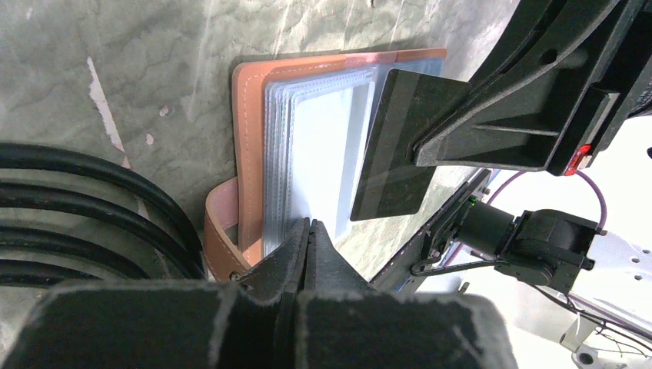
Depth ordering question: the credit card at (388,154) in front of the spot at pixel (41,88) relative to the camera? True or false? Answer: False
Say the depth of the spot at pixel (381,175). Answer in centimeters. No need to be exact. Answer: 19 cm
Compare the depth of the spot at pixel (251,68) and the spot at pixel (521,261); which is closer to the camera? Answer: The spot at pixel (251,68)
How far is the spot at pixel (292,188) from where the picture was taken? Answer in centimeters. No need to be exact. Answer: 14 cm
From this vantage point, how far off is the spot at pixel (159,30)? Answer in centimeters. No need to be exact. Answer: 9 cm
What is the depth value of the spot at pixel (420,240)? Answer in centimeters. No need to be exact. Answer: 38 cm
